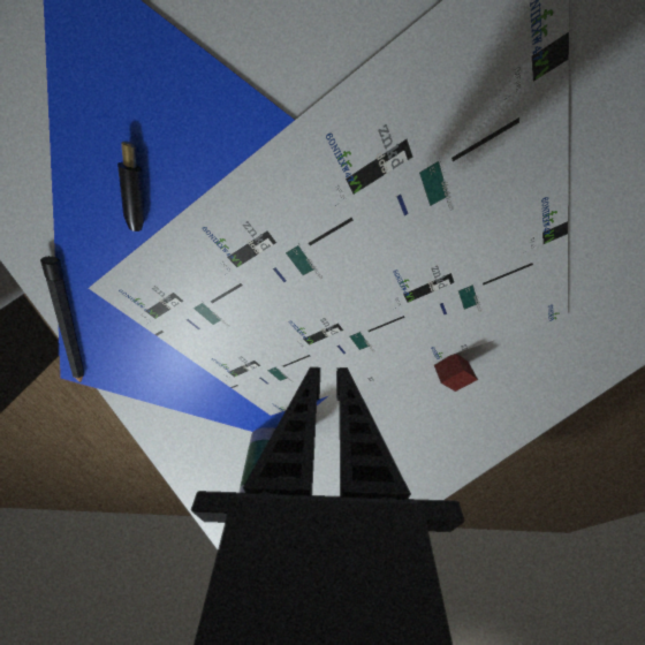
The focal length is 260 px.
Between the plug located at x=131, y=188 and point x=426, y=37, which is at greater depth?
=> plug located at x=131, y=188
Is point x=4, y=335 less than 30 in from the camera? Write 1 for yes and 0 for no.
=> 0
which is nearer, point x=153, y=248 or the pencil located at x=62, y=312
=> point x=153, y=248
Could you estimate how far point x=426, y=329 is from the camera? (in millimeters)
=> 215
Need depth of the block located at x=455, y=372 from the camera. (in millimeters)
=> 225
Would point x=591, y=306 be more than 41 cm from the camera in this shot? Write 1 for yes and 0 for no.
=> 0
